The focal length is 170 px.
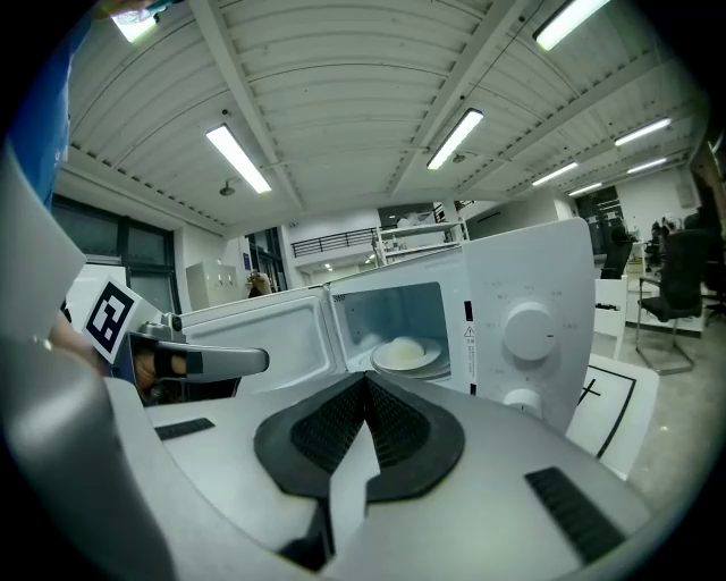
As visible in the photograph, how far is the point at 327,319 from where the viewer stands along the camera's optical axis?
0.409m

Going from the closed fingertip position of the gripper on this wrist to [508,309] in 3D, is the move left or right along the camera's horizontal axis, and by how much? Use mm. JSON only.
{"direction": "right", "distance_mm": 116}

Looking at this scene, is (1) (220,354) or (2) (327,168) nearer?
(1) (220,354)

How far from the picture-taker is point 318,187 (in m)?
2.847

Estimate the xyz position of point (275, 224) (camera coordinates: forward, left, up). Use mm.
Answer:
(3400, 2019, 1459)

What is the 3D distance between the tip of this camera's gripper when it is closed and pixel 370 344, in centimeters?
38.3

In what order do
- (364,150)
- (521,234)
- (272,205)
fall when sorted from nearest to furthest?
(521,234), (364,150), (272,205)

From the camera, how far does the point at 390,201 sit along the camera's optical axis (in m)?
3.569

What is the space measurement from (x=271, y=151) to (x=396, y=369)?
2401mm

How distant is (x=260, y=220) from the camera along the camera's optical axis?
3.279m

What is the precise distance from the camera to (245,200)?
250.9 cm

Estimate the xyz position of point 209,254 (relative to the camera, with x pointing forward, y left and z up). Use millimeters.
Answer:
(2627, 3067, 690)

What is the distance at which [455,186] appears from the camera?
11.896ft

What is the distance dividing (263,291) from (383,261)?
114.77 inches

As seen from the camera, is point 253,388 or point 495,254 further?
point 253,388

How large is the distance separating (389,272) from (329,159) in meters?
2.788

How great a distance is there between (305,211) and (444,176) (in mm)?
3070

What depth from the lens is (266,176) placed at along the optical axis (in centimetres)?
211.8

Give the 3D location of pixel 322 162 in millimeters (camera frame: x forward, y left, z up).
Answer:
(2211, 661, 1927)

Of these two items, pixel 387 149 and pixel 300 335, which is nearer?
pixel 300 335

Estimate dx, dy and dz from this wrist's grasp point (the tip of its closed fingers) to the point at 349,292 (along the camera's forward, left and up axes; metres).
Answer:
(0.237, 0.026, 0.049)

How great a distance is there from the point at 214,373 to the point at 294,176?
3106 mm

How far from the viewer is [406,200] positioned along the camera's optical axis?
3633 millimetres

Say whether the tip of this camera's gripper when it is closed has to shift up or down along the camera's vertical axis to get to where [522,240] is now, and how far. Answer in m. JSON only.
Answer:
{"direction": "up", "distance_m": 0.088}

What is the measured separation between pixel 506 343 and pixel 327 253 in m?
4.684

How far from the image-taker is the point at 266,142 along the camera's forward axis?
134.1 cm

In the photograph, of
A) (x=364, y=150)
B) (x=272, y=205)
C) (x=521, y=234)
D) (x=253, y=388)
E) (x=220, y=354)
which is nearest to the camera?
(x=521, y=234)
